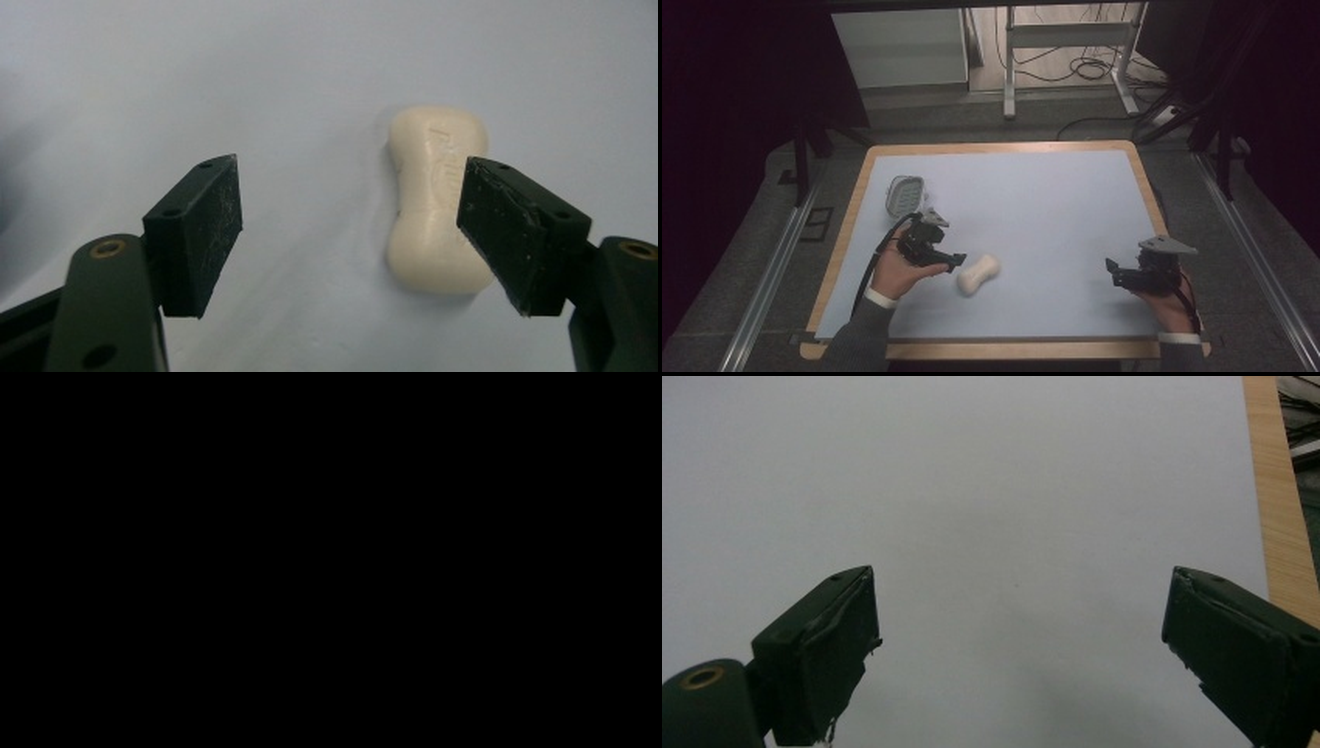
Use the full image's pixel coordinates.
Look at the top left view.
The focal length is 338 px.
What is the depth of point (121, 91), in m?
0.193
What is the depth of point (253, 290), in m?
0.165
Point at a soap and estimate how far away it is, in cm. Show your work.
Pixel: (432, 193)
Edges: (440, 107), (440, 293)
Span in the image = 293 - 107 = 186 px
Physical span ≈ 9.1 cm
Depth = focal length * physical span / span in the image = 338 * 9.1 / 186 = 16.5 cm
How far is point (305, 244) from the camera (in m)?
0.174
